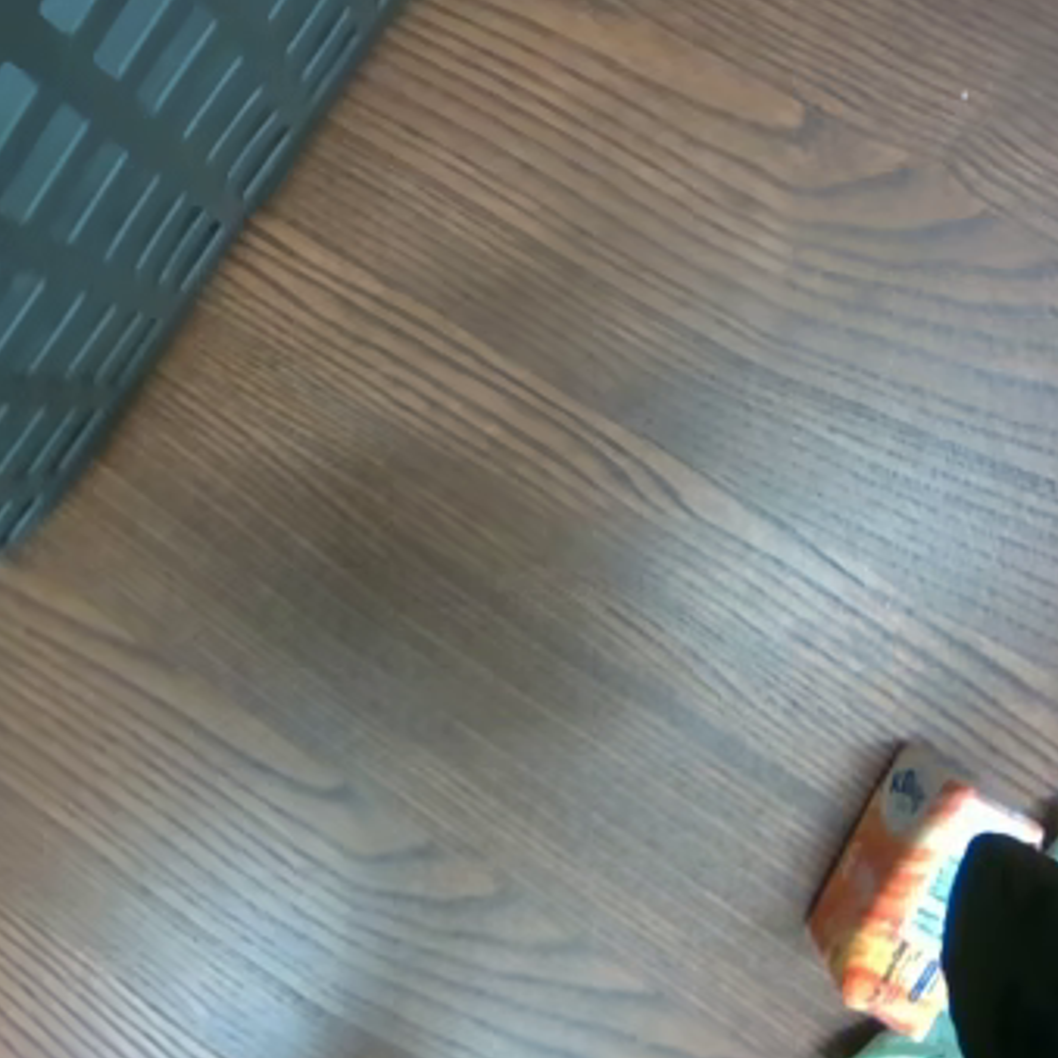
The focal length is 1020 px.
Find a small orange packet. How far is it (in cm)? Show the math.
Pixel: (881, 903)
Opposite edges: (848, 1007), (972, 790)
Apparent size = sqrt((972 - 848)^2 + (1007 - 790)^2) = 250 px
Actual size ≈ 7.4 cm
Distance = focal length * actual size / apparent size = 1020 * 7.4 / 250 = 30.2 cm
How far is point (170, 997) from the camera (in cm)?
39.1
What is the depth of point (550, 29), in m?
0.352
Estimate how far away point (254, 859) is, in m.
0.382
